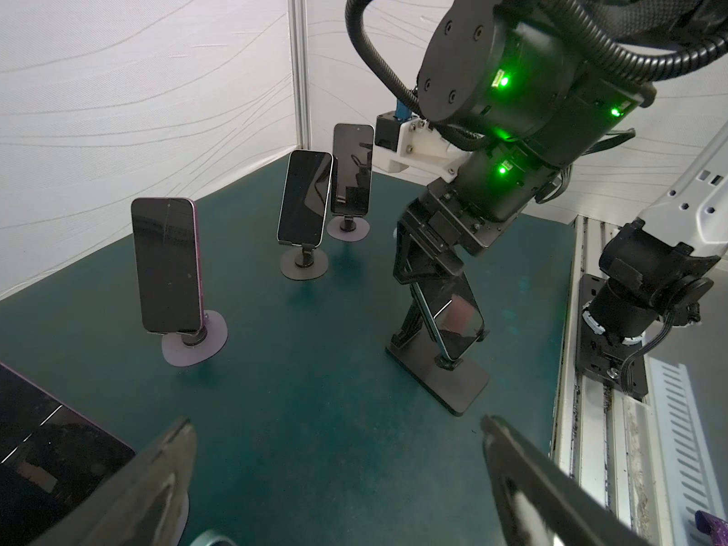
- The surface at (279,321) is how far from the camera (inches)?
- 16.7 in
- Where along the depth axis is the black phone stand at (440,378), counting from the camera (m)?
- 0.377 m
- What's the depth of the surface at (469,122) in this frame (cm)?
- 17.3 cm
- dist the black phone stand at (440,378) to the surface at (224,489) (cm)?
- 25.2 cm
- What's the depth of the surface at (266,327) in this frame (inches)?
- 16.4 in
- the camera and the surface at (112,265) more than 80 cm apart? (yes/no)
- no
